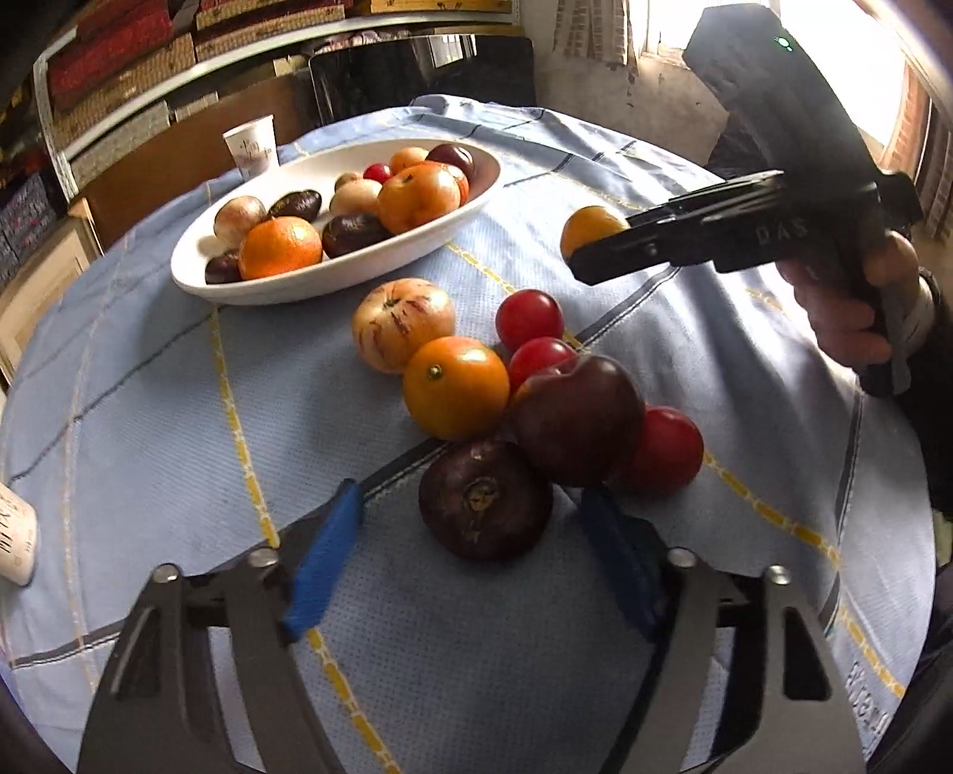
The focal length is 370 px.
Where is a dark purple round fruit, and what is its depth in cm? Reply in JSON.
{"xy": [484, 501], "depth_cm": 10.4}
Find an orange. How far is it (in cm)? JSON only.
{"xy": [454, 380], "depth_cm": 11.4}
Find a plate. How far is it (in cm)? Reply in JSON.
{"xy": [319, 170], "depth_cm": 29.5}
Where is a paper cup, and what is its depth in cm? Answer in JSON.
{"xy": [253, 149], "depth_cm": 33.0}
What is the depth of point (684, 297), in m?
0.189
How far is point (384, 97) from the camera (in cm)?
184.3
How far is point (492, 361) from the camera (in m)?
0.124
